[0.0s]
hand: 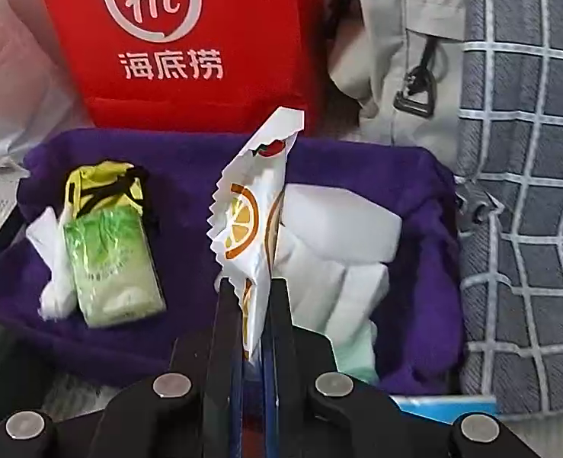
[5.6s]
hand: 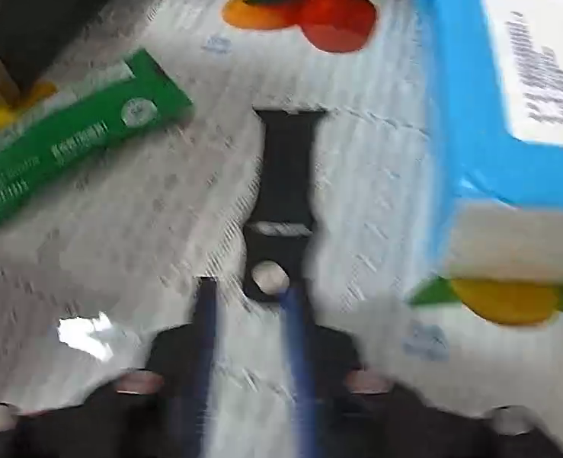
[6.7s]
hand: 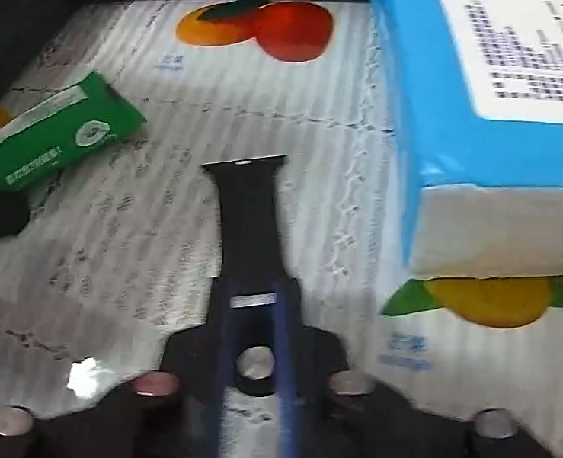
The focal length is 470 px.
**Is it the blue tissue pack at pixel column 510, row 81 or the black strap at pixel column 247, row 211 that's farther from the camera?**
black strap

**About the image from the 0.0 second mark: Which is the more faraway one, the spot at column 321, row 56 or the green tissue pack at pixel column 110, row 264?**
spot at column 321, row 56

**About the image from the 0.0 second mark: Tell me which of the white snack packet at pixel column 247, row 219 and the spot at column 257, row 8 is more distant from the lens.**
spot at column 257, row 8

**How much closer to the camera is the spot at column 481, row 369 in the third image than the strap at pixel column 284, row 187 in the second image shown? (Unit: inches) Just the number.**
2.0

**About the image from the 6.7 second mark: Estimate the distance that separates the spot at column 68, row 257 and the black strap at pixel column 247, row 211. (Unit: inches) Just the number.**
2.7

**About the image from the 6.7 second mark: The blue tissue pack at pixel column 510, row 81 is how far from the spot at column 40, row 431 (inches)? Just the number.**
5.5

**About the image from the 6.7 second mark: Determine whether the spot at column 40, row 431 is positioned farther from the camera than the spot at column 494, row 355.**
No.

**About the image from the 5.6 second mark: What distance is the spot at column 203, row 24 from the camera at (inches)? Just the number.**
9.2

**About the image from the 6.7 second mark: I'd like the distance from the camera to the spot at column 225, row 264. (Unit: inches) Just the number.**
6.3

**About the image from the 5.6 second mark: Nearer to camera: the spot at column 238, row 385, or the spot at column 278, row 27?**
spot at column 238, row 385

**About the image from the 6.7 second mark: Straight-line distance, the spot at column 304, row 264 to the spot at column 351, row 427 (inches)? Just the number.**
3.3

